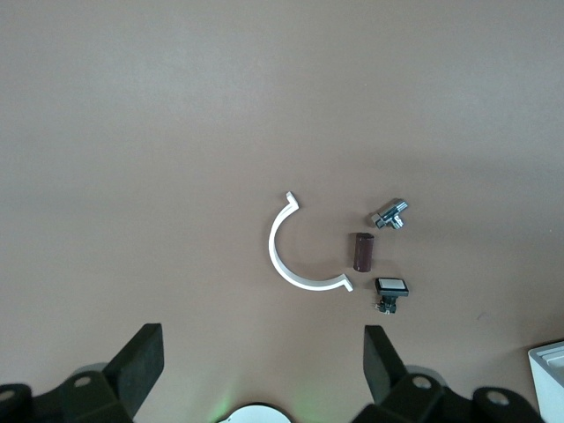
[INFO] nearer the camera, the surface at (378, 15) or the surface at (374, 264): the surface at (378, 15)
[INFO] nearer the camera, the surface at (160, 351) or the surface at (267, 274): the surface at (160, 351)
[INFO] nearer the camera, the surface at (82, 331) or the surface at (97, 397): the surface at (97, 397)
[INFO] the surface at (267, 274) distance from the surface at (82, 331): 390 mm
[INFO] the surface at (270, 365) depth value: 663 mm
[INFO] 3D dist the surface at (97, 397) to the surface at (160, 351): 57 mm
